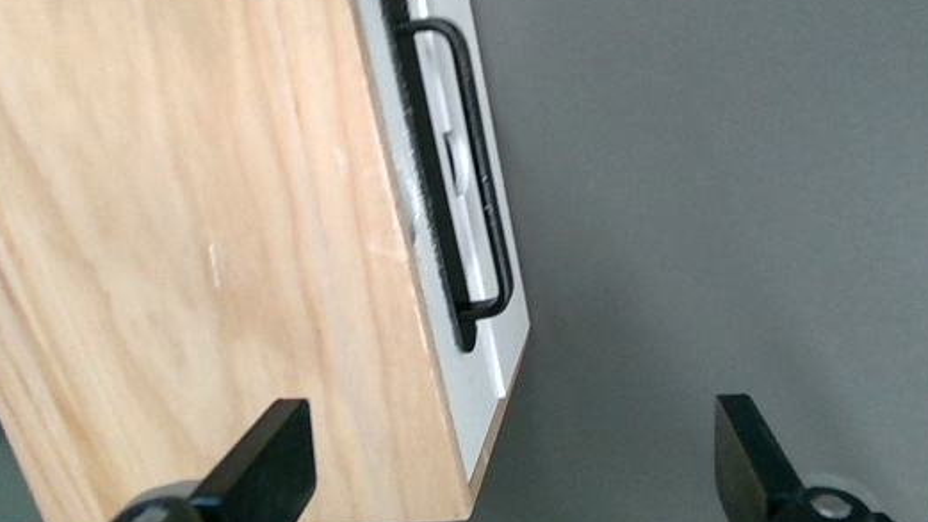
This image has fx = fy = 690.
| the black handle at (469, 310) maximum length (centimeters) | 16.7 |
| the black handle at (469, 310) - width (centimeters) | 3.5 |
